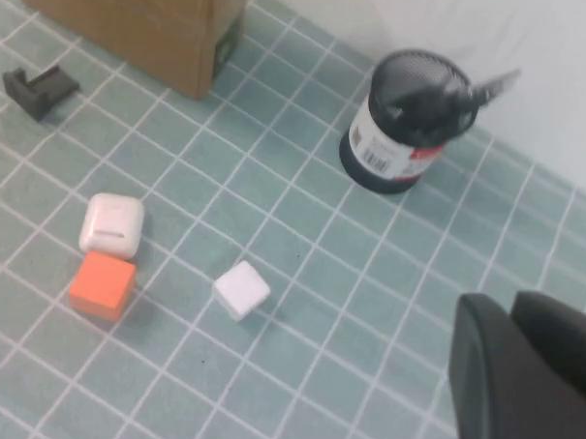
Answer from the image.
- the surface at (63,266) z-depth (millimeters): 522
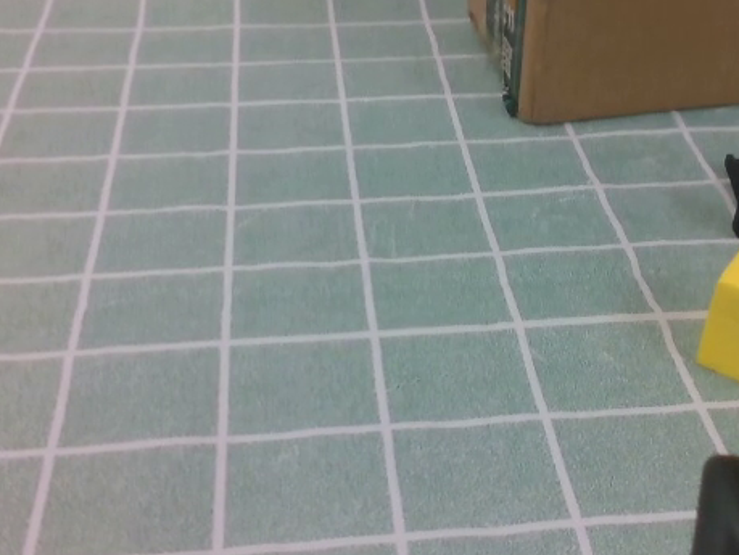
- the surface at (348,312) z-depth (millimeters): 347
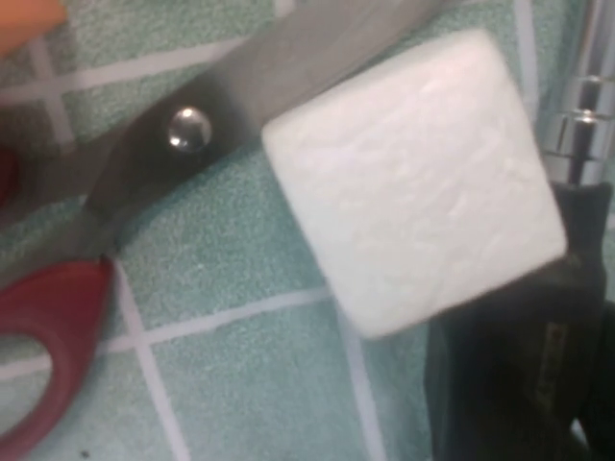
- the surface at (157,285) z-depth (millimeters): 112
